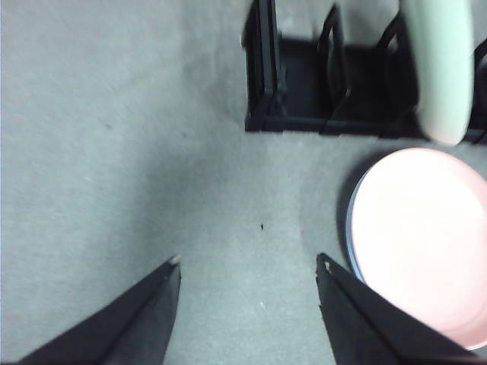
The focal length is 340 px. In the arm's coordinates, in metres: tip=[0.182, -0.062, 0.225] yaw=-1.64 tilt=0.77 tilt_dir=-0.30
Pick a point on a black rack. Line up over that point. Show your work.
Black rack: pixel (323, 85)
Where the gripper would land: (201, 301)
Gap right in the image ≈ 0.126 m
Gap up in the image ≈ 0.234 m
Image right, in the arm's axes = (cos(yaw), sin(yaw)) = (cos(-1.64), sin(-1.64)) = (-0.069, -0.998)
Image up, in the arm's axes = (-sin(yaw), cos(yaw)) = (0.998, -0.069)
Move = gap right * image right + gap up * image up = 0.126 * (-0.069, -0.998) + 0.234 * (0.998, -0.069) = (0.225, -0.142) m
Target = tip + move = (0.182, -0.062) + (0.225, -0.142) = (0.407, -0.204) m
Length of the move = sqrt(0.225^2 + (-0.142)^2) = 0.266 m
Lined up before the move (within 0.02 m)? 0.266 >= 0.02, so no
